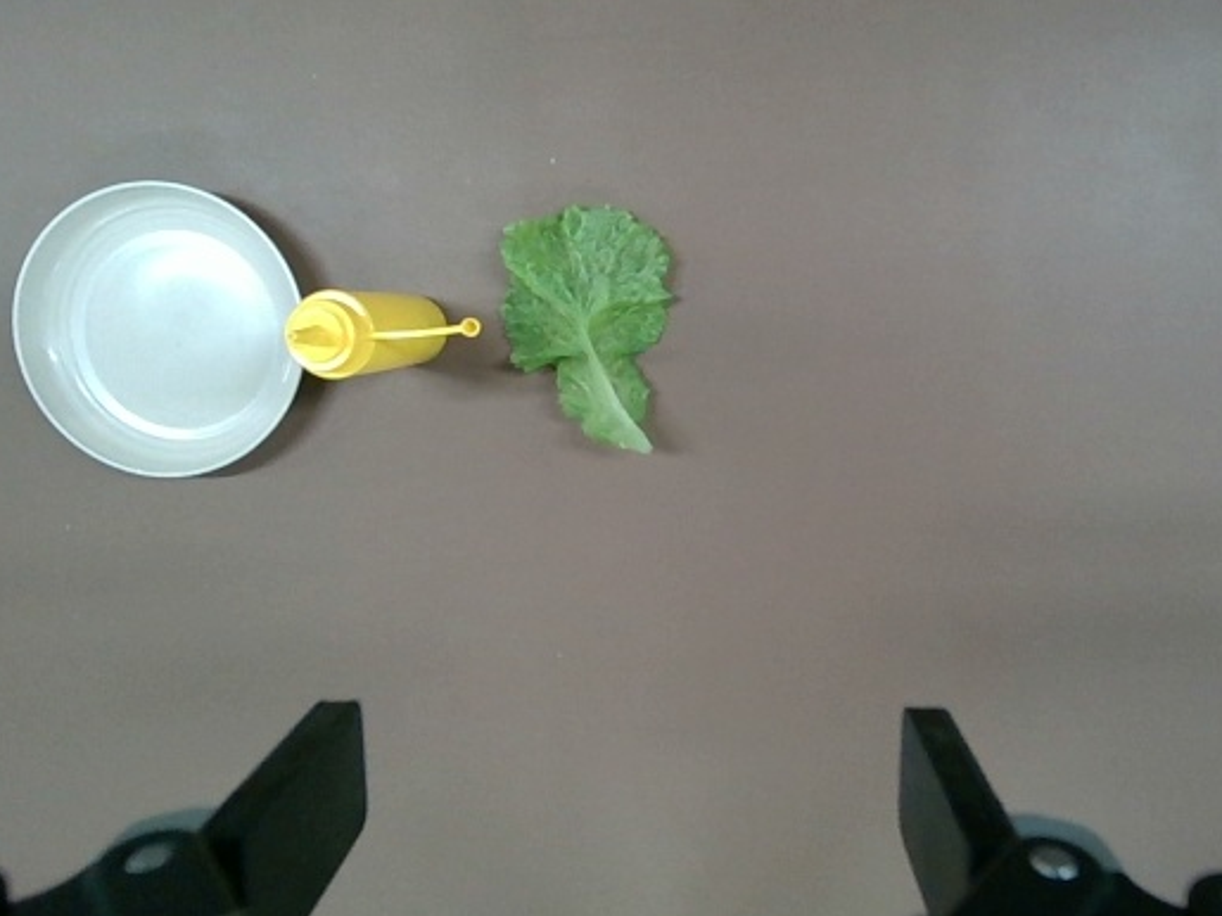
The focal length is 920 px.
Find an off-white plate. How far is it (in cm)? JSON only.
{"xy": [77, 331], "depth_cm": 62.5}
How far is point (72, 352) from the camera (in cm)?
62.5
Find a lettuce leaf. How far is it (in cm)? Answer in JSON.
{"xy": [589, 316], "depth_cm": 60.9}
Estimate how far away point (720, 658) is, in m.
0.652
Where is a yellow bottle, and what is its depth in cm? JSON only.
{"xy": [361, 331], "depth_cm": 48.5}
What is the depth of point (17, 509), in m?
0.650
